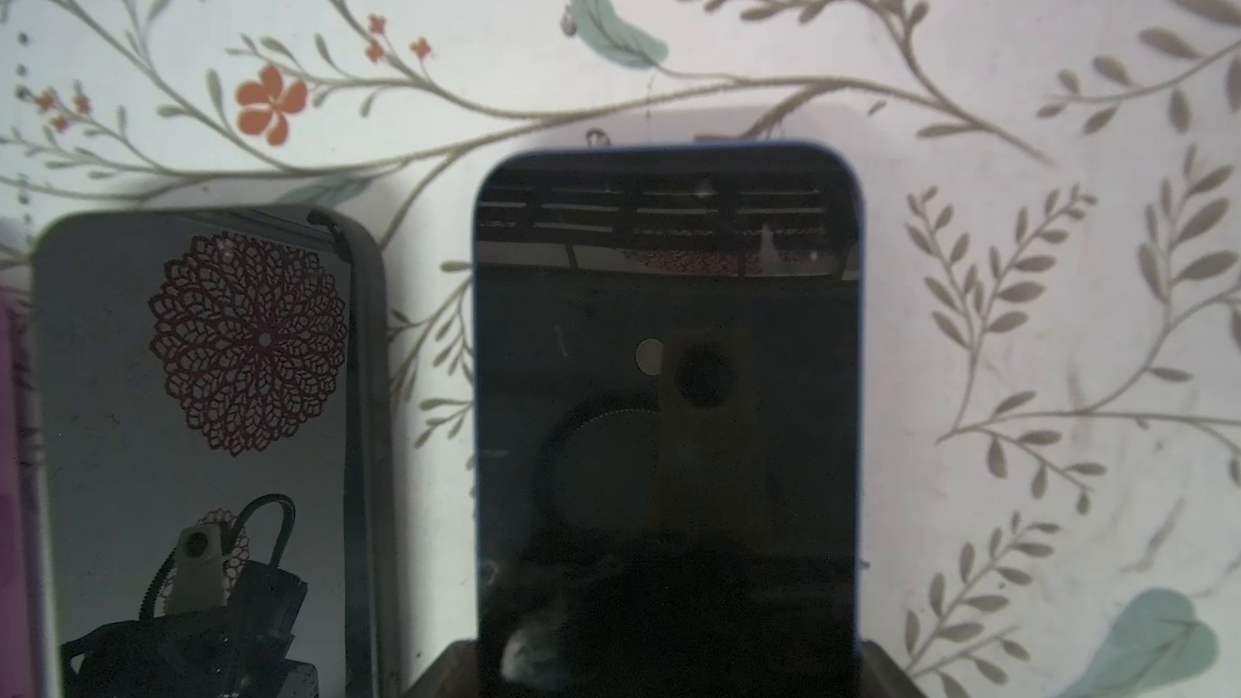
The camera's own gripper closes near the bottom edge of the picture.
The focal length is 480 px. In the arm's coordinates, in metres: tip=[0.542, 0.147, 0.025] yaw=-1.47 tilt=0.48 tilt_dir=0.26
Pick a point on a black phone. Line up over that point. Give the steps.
Black phone: at (667, 270)
Where the gripper would land: (659, 669)
Error right in the picture ≈ 0.003 m
Error up in the picture ≈ 0.071 m
Picture right, in the arm's axes = (cos(yaw), sin(yaw)) = (cos(-1.47), sin(-1.47)) = (0.101, -0.995)
Picture up, in the arm's axes = (-sin(yaw), cos(yaw)) = (0.995, 0.101)
Move = error right × picture right + error up × picture up = 0.003 × (0.101, -0.995) + 0.071 × (0.995, 0.101) = (0.071, 0.004) m
Goal = tip + move = (0.542, 0.147) + (0.071, 0.004) = (0.613, 0.151) m
Distance to move = √(0.071² + 0.004²) = 0.071 m
Lined up before moving (within 0.02 m)? 0.071 ≥ 0.02, so no
